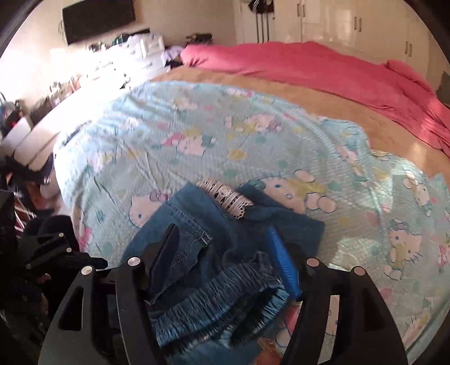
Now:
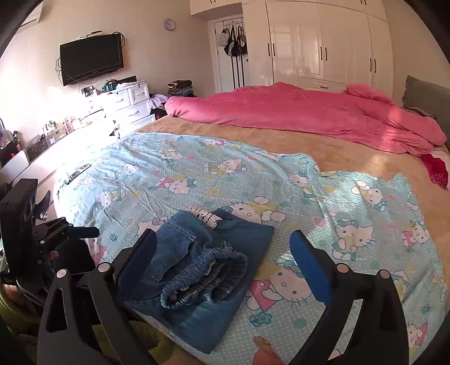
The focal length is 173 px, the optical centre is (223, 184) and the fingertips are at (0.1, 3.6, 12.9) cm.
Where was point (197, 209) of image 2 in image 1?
[215, 184]
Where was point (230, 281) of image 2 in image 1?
[260, 315]
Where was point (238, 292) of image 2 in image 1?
[267, 325]
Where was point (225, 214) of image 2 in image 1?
[254, 194]
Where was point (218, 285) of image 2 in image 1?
[241, 323]
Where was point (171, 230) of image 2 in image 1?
[174, 218]
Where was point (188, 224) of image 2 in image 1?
[199, 211]
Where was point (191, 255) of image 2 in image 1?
[201, 269]
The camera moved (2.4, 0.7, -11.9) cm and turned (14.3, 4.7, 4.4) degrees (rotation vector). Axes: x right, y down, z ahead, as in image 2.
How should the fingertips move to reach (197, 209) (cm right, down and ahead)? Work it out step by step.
Same point in image 1: (215, 184)
Lens distortion: small
With the camera's turn undone = (215, 184) rotated by (-14.3, -4.7, -4.4) degrees = (202, 229)
Shift in y = 229 - 209 = 20 px
Pixels from centre = 229 - 184 = 45 px
Depth = (focal length * move down - pixels from centre * move ahead) / shift = (173 * 0.7 - 45 * (-11.9)) / 20 = (121.1 - (-535.5)) / 20 = 656.6 / 20 = 32.8 cm
Right of the camera ~ -4.9 cm
Down from the camera ~ 4.6 cm
From the fingertips = (right, down, depth) - fingertips = (-4.9, 4.6, 32.8) - (0.1, 3.6, 12.9) = (-5.0, 1.0, 19.9) cm
Between the fingers? no
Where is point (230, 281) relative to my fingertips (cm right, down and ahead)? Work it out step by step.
Same point in image 1: (260, 315)
Lens distortion: too large to triangulate
Depth ~ 20.5 cm
Right of the camera ~ 0.9 cm
Down from the camera ~ 13.0 cm
From the fingertips = (right, down, depth) - fingertips = (0.9, 13.0, 20.5) - (0.1, 3.6, 12.9) = (0.8, 9.4, 7.6) cm
Between the fingers? no
